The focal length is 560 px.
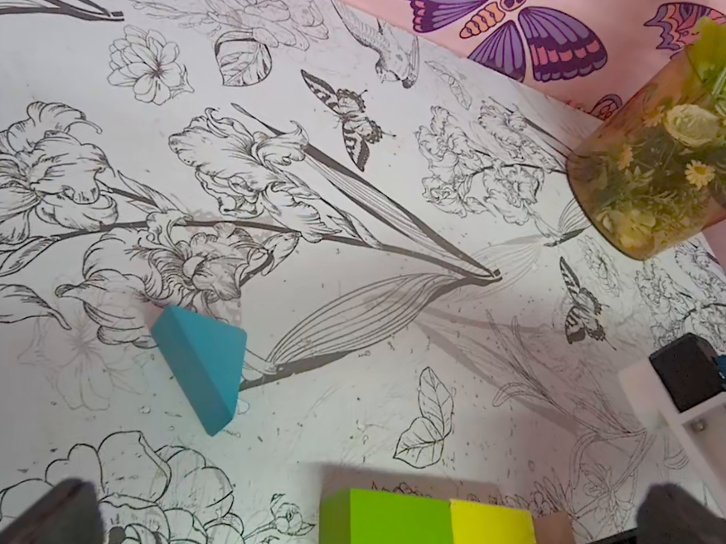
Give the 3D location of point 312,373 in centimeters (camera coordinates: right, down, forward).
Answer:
(-2.9, 5.2, 33.2)

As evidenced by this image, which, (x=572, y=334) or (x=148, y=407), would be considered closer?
(x=148, y=407)

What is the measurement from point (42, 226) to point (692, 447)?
33.3 centimetres

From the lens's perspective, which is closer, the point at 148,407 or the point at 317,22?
the point at 148,407

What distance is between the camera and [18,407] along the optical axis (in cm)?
24.5

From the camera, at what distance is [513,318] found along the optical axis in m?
0.455

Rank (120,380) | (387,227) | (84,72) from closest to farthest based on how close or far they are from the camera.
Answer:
(120,380) → (84,72) → (387,227)

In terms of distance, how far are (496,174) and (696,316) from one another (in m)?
0.302

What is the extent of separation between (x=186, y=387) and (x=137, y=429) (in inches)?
1.06

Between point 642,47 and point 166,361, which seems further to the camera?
point 642,47

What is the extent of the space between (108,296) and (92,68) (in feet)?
0.480

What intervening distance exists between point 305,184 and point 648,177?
1.220ft

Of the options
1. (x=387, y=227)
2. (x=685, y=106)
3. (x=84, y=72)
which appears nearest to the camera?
(x=84, y=72)

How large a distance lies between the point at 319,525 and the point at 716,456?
0.193 m

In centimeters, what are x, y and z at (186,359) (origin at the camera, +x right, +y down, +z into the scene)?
(-8.4, 3.7, 27.4)

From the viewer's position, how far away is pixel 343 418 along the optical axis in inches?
12.99

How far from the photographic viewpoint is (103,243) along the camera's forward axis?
29.6 centimetres

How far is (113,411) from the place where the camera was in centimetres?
26.5

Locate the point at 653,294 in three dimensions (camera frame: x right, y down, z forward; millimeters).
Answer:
(316, 20, 608)

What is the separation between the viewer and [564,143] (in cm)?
66.7

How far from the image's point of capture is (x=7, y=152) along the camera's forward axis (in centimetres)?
28.9

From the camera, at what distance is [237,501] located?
27.8 cm

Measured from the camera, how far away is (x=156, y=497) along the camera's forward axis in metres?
0.260
